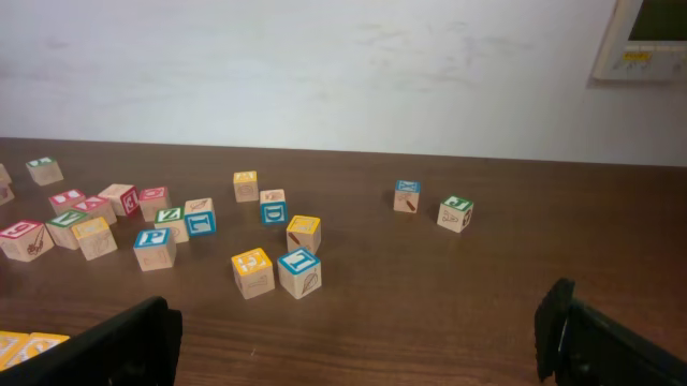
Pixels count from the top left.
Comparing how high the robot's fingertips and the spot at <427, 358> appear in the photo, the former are higher.
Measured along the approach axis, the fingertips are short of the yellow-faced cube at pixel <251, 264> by 194 mm.
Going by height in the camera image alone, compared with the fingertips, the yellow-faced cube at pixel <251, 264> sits higher.
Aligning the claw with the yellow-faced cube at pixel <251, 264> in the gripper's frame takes 84 mm to the left and 125 mm down.
